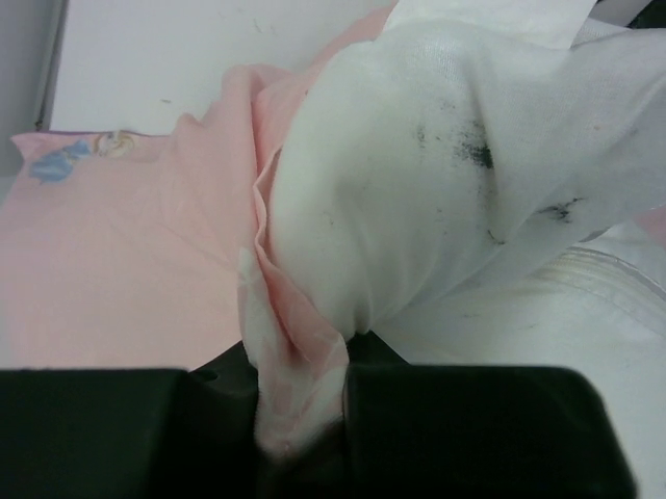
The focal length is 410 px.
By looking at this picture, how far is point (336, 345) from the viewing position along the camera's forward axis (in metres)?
0.093

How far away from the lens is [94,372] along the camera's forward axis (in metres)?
0.034

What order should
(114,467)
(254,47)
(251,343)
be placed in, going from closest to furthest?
(114,467)
(251,343)
(254,47)

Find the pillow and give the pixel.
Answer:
(446, 166)

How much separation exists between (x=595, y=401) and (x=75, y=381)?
0.141ft

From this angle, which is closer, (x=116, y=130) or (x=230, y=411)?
(x=230, y=411)

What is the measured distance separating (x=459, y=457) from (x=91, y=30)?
1.787 ft

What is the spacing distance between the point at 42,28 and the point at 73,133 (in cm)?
14.2

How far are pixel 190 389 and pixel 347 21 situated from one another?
343mm

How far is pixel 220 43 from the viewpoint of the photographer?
37.1 cm

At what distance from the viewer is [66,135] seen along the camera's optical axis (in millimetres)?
464

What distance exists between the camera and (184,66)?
395mm

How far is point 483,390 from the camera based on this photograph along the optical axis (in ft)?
0.108

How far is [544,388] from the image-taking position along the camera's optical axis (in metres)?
0.033

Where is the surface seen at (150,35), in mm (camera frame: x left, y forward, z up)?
(184, 399, 218)

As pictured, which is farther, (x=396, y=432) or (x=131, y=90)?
(x=131, y=90)

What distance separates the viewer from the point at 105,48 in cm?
42.9

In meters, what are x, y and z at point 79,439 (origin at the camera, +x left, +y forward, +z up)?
(0.020, 0.031, -0.014)
